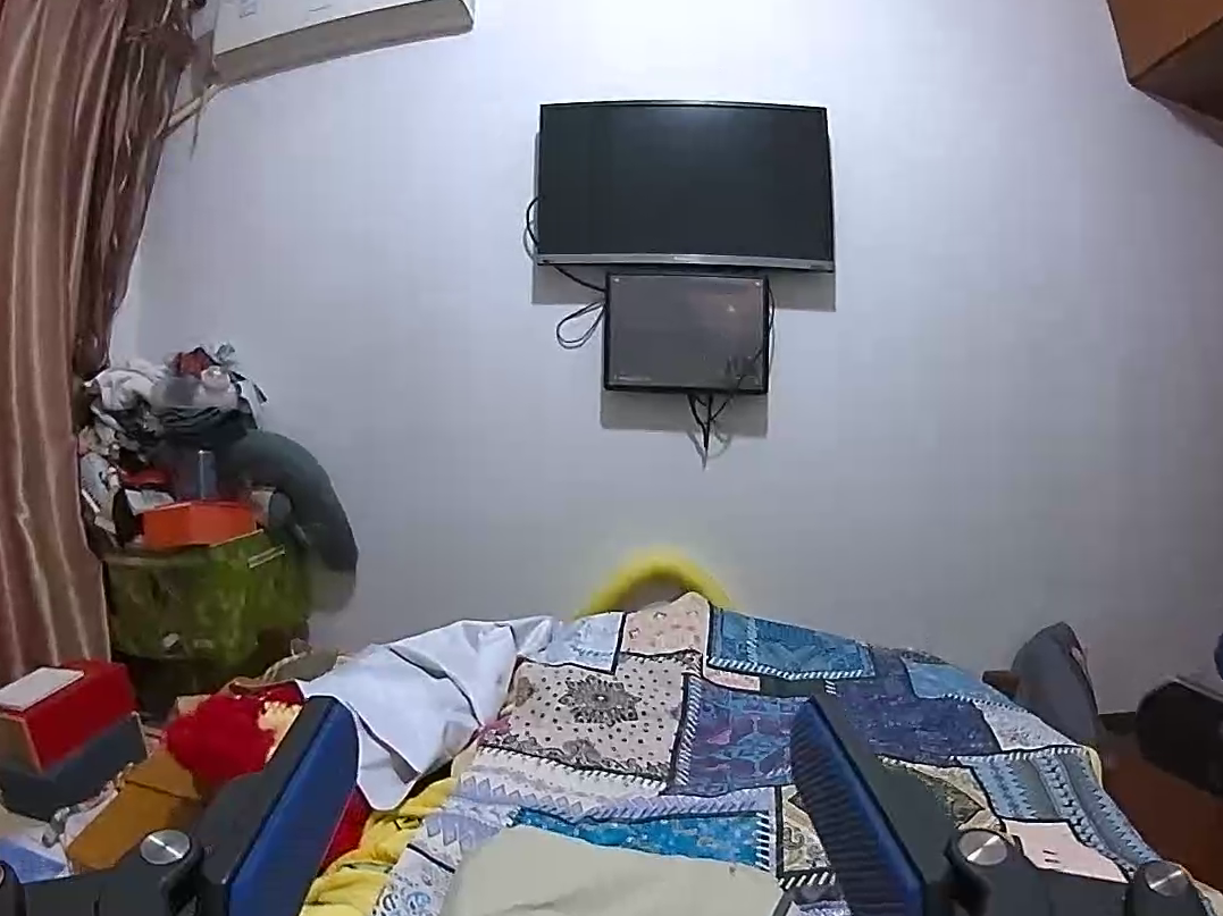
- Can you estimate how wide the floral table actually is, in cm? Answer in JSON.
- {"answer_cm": null}
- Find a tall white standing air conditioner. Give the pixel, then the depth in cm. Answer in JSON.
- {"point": null, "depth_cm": null}
- What distance separates the white air conditioner from the camera, in cm? Answer in JSON.
- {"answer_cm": 156}
- Point to a loose white garment, then give the depth in cm. Answer in JSON.
- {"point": [426, 691], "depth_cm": 91}
- Find a dark flat tv screen and give the pixel. Answer in JSON.
- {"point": [684, 181]}
